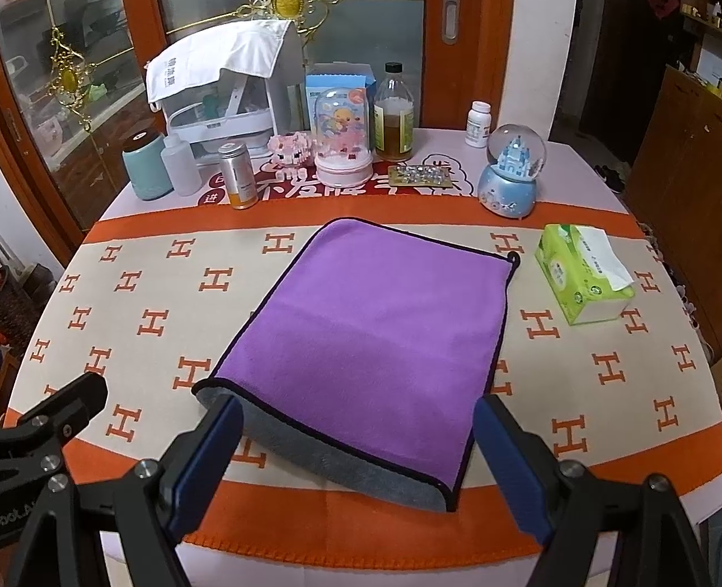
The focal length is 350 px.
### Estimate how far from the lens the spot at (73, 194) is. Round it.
The camera is separated from the spot at (73, 194) by 90 cm.

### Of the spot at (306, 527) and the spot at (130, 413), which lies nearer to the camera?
Between the spot at (130, 413) and the spot at (306, 527), the nearer to the camera turns out to be the spot at (306, 527).

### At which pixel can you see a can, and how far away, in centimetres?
(239, 175), 52 cm

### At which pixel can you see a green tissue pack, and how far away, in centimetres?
(581, 278), 37 cm

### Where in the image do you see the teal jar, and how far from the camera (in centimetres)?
(147, 166), 56 cm

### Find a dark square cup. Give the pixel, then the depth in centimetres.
No dark square cup in view, so I can't say.

